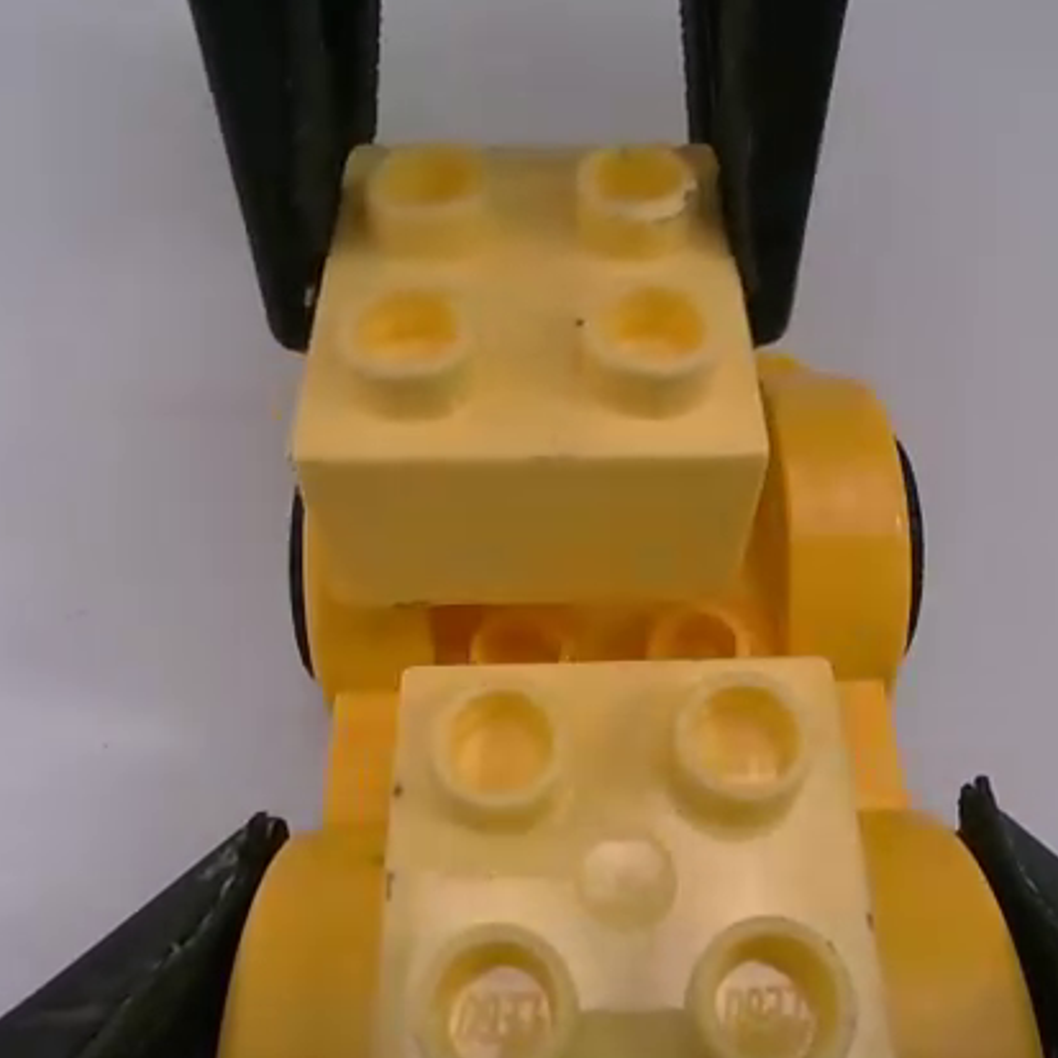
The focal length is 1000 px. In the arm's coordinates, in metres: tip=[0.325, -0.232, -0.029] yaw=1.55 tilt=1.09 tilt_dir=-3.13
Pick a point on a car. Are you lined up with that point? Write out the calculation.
Car: pixel (844, 516)
Going straight down, the gripper lands at: (595, 874)
Offset right in the picture: about 0.024 m
Offset up in the picture: about 0.027 m
Picture right, in the arm's axes = (cos(yaw), sin(yaw)) = (cos(1.55), sin(1.55)) = (0.021, 1.000)
Picture up, in the arm's axes = (-sin(yaw), cos(yaw)) = (-1.000, 0.021)
Move = offset right * picture right + offset up * picture up = 0.024 * (0.021, 1.000) + 0.027 * (-1.000, 0.021) = (-0.026, 0.025) m
New position = tip + move = (0.325, -0.232) + (-0.026, 0.025) = (0.299, -0.207) m
Distance to move = sqrt((-0.026)^2 + 0.025^2) = 0.036 m
Lined up (within 0.02 m)? 0.036 >= 0.02, so no
